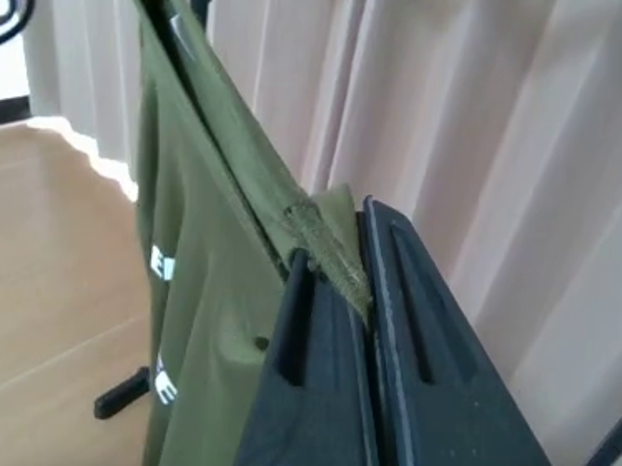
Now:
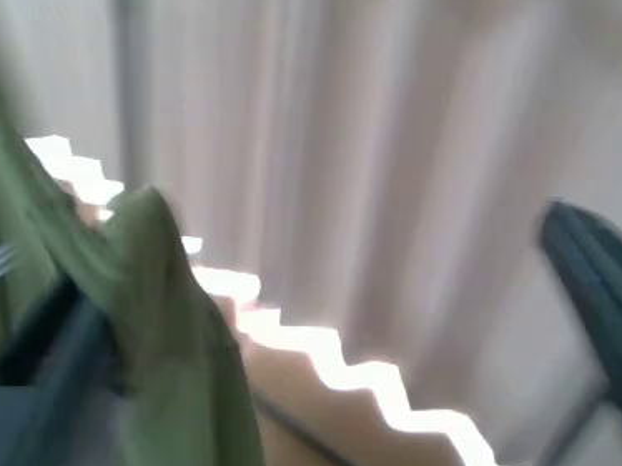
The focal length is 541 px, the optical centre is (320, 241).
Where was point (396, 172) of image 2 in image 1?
[439, 199]
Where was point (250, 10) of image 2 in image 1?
[312, 34]
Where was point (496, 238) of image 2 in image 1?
[533, 273]
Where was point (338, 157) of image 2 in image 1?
[383, 180]
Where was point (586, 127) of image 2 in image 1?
out of view
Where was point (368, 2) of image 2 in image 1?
[427, 35]
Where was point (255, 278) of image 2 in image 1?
hidden
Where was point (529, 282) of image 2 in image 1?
[562, 318]
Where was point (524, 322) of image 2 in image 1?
[554, 357]
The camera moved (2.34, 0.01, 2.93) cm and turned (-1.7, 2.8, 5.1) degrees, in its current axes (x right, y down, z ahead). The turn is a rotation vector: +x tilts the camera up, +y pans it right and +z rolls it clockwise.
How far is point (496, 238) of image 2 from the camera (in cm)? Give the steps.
Match in image 1: (533, 273)
Lens distortion: small
With the camera's turn undone = (533, 273) rotated by (1.7, -2.8, -5.1) degrees = (504, 239)
Disparity in x = 504 - 496 = 8 px, too small to triangulate
Depth by eye ~ 84.8 cm
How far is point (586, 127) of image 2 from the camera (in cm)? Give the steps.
Match in image 1: out of view, so can't triangulate
Depth by eye ~ 68.9 cm
